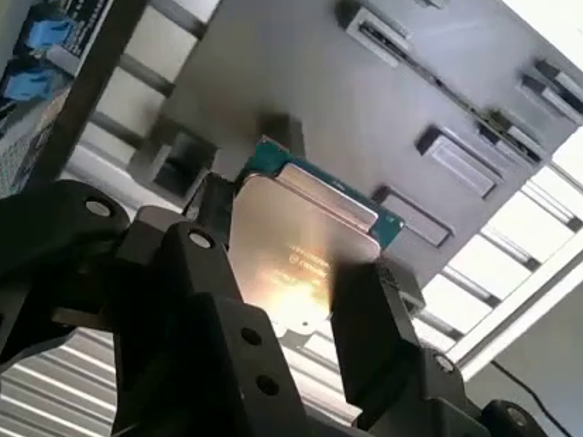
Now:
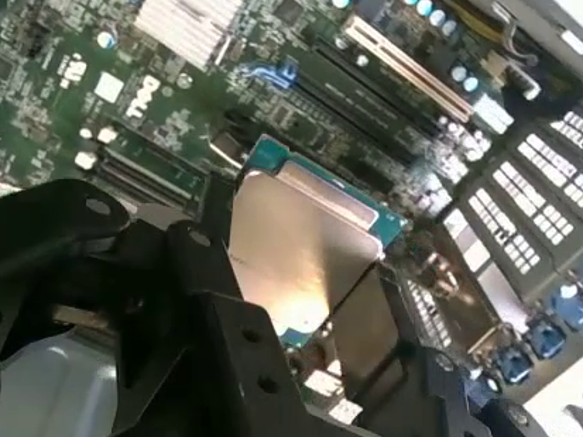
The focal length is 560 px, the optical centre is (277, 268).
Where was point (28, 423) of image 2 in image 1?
out of view
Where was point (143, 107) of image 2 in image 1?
out of view
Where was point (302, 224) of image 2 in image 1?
moved
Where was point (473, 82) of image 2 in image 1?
out of view
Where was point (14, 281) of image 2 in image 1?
on the gripper
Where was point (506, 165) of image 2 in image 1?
out of view
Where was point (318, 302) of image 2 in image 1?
moved
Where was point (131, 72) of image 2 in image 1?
out of view
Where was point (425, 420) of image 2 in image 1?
on the gripper
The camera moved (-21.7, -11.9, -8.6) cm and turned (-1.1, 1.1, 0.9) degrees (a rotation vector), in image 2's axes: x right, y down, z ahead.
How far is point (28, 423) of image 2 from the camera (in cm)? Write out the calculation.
Same point in image 1: out of view, so can't triangulate
Depth by eye ~ 34.5 cm
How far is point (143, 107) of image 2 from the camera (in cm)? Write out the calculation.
Same point in image 1: out of view, so can't triangulate
Depth by eye ~ 31.5 cm
